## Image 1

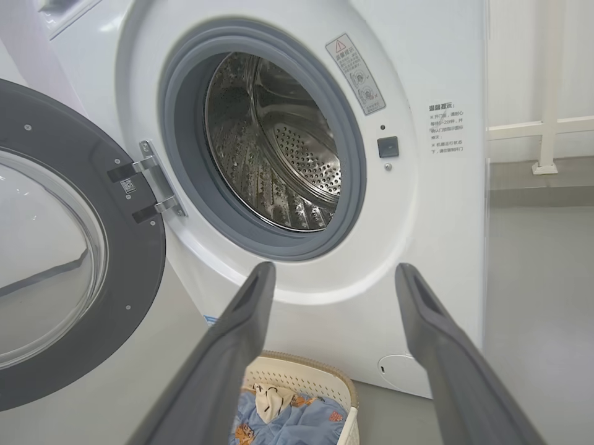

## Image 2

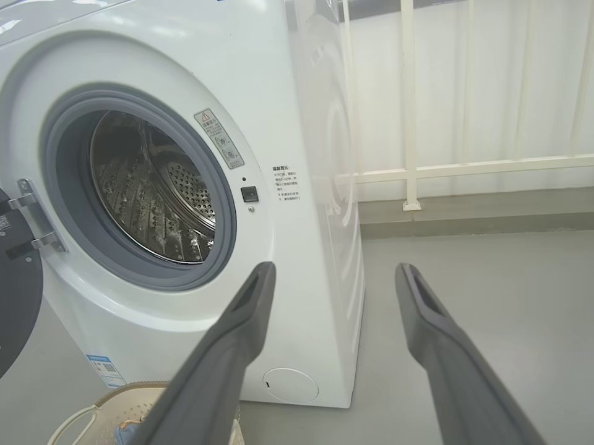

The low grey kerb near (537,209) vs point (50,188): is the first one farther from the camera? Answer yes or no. Yes.
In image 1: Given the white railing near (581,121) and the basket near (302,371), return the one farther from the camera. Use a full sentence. Of the two, the white railing near (581,121) and the basket near (302,371), the farther is the white railing.
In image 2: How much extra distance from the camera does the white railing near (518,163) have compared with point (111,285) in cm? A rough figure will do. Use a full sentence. The white railing near (518,163) is more remote from the camera than point (111,285) by 53 cm.
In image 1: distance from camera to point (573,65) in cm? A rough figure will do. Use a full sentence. The depth at point (573,65) is 91 cm.
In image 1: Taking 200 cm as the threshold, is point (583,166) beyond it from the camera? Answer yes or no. No.
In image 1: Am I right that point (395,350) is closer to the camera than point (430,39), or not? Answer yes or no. No.
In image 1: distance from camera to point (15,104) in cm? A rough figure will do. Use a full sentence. The camera is separated from point (15,104) by 43 cm.
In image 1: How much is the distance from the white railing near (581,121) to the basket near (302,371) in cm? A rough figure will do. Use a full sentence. The distance from the white railing near (581,121) to the basket near (302,371) is 116 cm.
